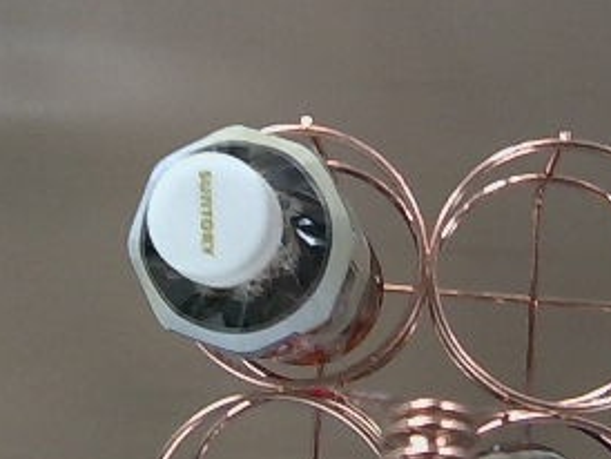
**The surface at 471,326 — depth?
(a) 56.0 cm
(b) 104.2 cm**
a

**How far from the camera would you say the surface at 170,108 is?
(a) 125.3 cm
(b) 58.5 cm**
b

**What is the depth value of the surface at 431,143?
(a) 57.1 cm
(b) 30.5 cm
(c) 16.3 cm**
a

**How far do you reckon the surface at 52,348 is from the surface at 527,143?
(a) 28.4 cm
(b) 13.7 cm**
a

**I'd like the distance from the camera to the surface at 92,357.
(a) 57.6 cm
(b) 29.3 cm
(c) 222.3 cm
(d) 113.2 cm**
a

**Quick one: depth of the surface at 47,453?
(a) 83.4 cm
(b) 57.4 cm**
b

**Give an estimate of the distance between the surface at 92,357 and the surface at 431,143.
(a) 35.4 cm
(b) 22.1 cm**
b

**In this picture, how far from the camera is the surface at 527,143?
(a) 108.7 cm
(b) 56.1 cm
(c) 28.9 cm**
b

